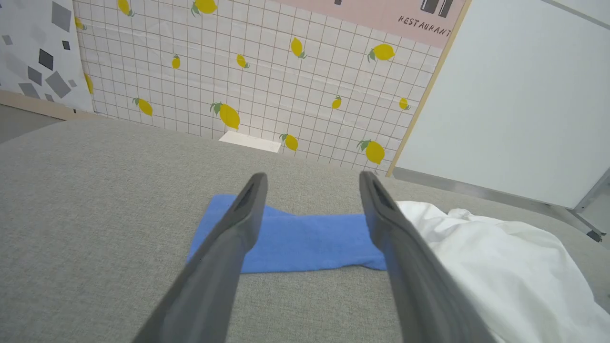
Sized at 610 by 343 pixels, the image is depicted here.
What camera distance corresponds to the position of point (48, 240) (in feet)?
0.626

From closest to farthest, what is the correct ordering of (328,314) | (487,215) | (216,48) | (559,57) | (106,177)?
1. (328,314)
2. (106,177)
3. (487,215)
4. (216,48)
5. (559,57)

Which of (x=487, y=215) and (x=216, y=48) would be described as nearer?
(x=487, y=215)

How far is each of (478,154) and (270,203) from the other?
47.26 inches

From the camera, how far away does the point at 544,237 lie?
254 mm

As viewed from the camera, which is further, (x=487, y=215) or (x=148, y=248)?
(x=487, y=215)

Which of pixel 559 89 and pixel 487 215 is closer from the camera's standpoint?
pixel 487 215

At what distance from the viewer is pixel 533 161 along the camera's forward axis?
43.24 inches

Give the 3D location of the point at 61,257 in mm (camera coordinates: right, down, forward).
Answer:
(-199, 78, 181)

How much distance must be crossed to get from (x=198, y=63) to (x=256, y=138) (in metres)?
0.331

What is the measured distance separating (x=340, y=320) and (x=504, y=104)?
3.986 ft

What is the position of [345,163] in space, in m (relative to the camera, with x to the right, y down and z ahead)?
(0.168, 0.003, 0.952)

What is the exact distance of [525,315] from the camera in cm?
17.1

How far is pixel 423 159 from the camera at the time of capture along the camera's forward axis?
3.729ft

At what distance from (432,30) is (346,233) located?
0.760 meters

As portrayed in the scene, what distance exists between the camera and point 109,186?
25.9 centimetres

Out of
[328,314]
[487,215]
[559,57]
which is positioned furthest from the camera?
[559,57]

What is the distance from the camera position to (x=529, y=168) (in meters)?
1.120

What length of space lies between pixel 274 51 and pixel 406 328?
2.744ft

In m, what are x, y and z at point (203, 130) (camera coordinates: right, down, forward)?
(-0.405, -0.129, 0.937)

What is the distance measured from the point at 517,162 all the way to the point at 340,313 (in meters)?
1.373

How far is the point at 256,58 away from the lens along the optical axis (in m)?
0.792

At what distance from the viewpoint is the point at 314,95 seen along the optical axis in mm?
838
